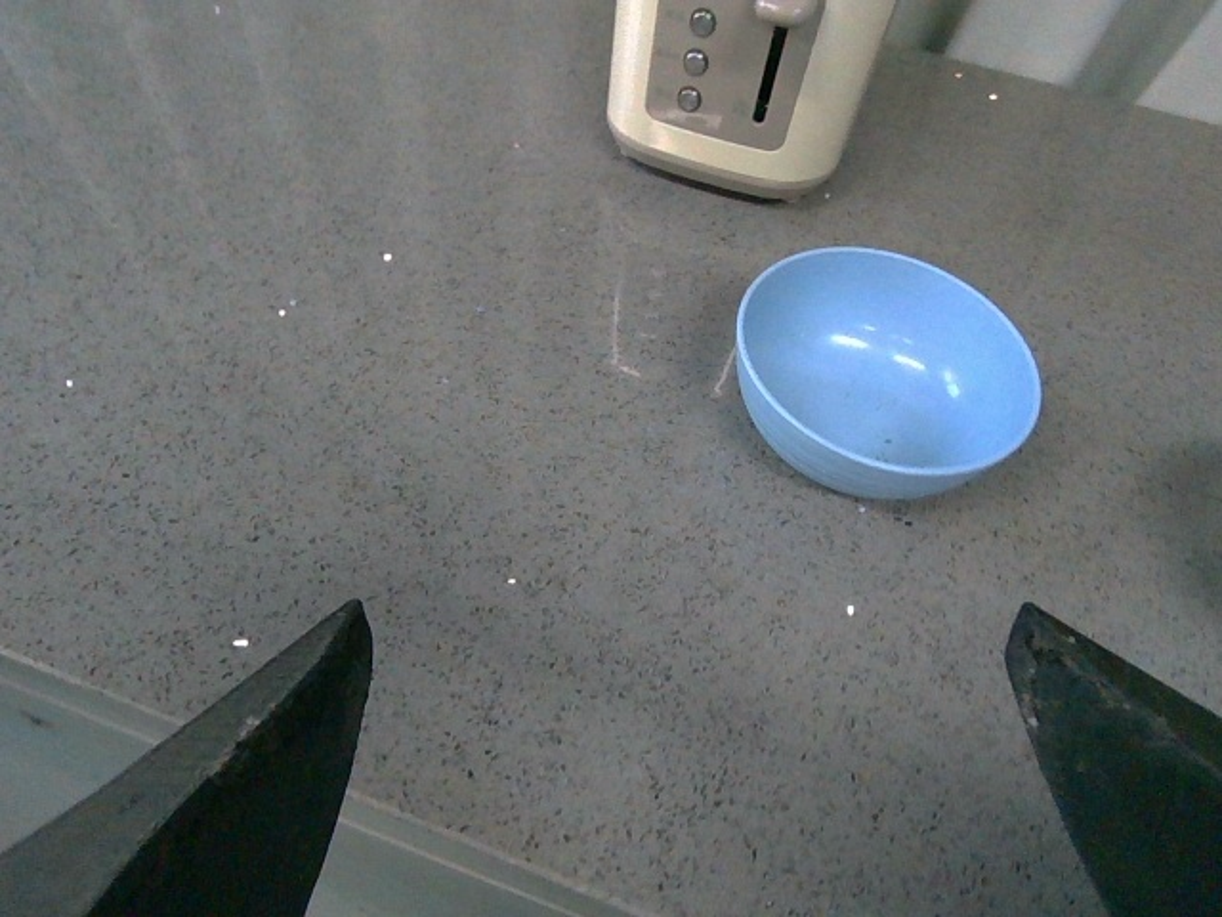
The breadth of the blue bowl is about 12.8 centimetres.
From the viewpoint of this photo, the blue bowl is 38.0 centimetres away.
